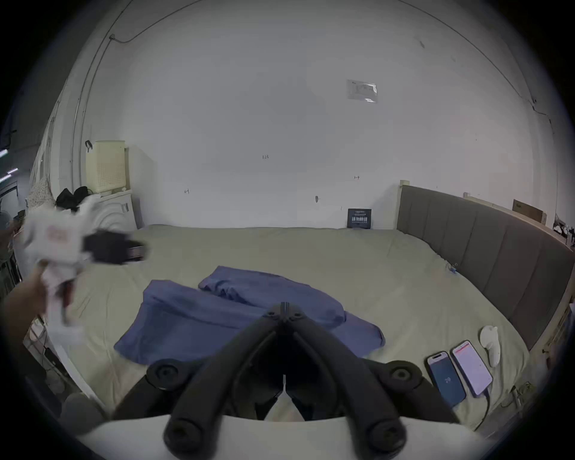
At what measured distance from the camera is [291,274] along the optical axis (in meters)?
0.581

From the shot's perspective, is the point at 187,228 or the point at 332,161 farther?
the point at 187,228

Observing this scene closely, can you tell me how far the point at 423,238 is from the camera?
712mm

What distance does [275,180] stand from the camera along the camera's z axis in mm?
1088

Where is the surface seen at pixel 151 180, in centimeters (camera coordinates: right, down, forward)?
(-118.7, -43.3, 113.5)

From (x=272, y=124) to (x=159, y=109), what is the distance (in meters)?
1.052

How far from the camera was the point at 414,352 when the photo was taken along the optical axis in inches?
9.62

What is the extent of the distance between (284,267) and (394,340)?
0.442 m

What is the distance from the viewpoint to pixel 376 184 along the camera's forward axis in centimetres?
104.3

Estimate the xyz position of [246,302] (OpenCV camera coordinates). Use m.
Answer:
(-0.107, 0.190, 0.411)

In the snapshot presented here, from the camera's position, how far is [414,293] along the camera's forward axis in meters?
0.410

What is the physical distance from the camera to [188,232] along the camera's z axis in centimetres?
103.8

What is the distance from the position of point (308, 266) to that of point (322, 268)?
0.054 meters

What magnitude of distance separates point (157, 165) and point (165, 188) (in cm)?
22.6

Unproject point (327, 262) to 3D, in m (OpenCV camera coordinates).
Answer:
(0.157, 0.126, 0.656)

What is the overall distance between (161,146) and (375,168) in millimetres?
1665

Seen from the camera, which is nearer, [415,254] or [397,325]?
[397,325]

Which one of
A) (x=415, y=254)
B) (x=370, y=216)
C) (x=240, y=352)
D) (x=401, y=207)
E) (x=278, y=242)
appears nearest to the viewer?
(x=240, y=352)

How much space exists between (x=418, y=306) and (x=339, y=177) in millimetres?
892

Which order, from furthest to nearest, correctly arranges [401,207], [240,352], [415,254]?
[401,207] → [415,254] → [240,352]

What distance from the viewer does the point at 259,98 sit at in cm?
91.0

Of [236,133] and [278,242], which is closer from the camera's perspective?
[278,242]

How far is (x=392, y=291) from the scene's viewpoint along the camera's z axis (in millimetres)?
442
